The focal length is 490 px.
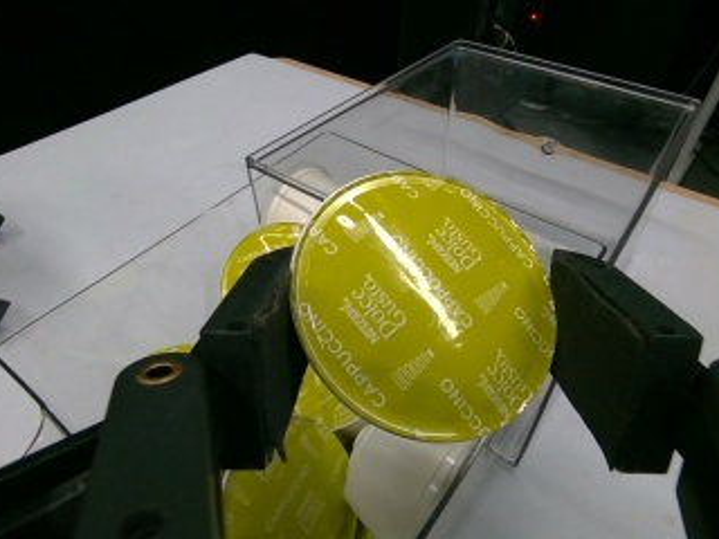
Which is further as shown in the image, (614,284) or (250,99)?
(250,99)

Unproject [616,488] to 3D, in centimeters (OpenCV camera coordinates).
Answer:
(12.0, 10.2, 21.9)

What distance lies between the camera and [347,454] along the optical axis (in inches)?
6.40

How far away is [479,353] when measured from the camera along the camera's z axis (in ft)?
0.300

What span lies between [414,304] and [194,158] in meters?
0.380

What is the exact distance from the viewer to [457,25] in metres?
1.404

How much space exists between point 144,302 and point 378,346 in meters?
0.142

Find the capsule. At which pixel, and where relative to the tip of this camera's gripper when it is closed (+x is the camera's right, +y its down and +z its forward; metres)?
(423, 306), offset (-0.003, -0.001, -0.019)

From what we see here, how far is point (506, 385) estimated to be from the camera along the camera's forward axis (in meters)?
0.091

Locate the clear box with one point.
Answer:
[632, 144]

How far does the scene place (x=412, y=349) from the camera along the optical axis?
91 mm

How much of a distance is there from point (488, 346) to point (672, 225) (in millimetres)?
337

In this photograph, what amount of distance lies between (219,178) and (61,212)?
116 mm

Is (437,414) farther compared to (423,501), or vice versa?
(423,501)

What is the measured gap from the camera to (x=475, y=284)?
0.095 meters

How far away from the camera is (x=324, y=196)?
0.646 ft

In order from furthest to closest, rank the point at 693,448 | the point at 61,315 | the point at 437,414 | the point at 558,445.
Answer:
the point at 558,445, the point at 61,315, the point at 437,414, the point at 693,448

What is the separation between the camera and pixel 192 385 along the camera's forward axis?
66 mm

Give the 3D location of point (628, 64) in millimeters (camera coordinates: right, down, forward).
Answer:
(800, -613, 1401)
